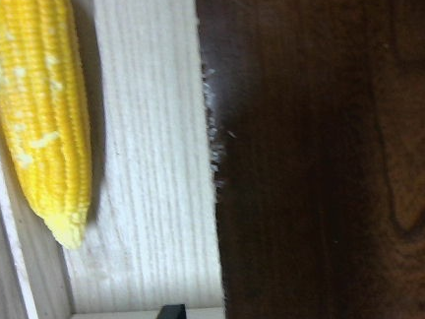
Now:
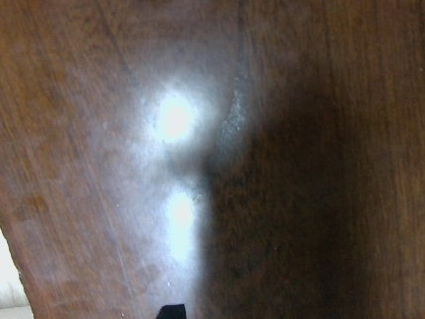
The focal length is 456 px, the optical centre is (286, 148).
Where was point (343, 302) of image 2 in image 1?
out of view
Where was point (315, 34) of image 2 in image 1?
out of view
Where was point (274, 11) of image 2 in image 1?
out of view
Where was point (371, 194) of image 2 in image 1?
out of view
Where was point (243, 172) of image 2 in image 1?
out of view
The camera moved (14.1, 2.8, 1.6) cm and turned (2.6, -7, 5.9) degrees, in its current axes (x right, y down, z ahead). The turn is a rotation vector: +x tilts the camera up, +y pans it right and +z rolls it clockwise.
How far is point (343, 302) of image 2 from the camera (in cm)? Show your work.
Same point in image 1: out of view, so can't triangulate
Depth by eye ~ 22.8 cm
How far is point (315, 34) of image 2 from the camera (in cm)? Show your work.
Same point in image 1: out of view, so can't triangulate
Depth by eye ~ 19.5 cm
